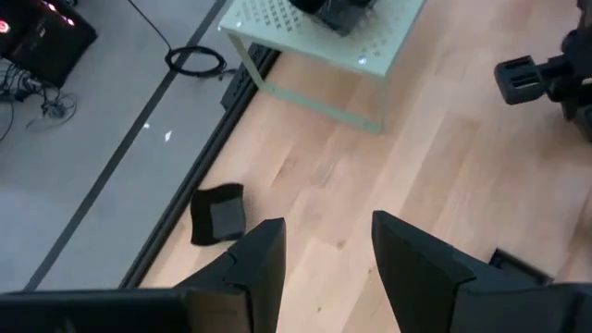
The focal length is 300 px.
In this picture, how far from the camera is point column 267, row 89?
It's roughly 52.0 centimetres from the lens.
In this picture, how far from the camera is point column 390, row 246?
It's roughly 8.8 centimetres from the lens.
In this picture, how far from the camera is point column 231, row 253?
It's roughly 7.3 centimetres from the lens.
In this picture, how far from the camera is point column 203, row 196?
It's roughly 46.0 centimetres from the lens.
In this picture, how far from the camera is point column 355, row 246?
It's roughly 41.1 centimetres from the lens.
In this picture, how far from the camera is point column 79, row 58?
It's roughly 201.0 centimetres from the lens.
